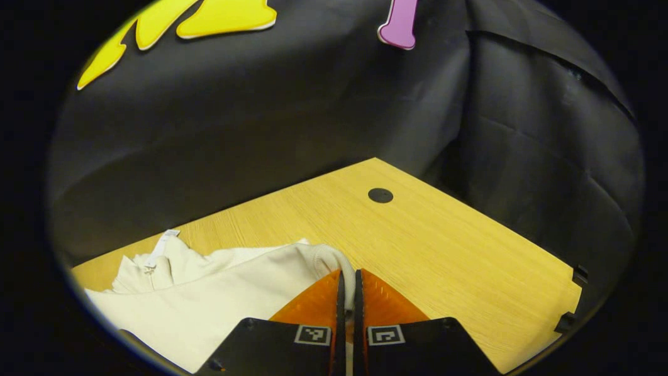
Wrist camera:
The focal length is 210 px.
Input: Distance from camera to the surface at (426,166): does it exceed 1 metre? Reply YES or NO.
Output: NO.
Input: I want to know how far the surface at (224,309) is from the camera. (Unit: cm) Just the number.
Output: 16.4
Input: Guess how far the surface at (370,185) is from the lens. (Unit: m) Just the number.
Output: 0.414
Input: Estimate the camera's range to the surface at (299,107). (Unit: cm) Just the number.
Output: 31.1
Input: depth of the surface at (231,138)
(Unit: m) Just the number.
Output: 0.273
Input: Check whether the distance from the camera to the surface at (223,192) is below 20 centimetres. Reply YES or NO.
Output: NO.
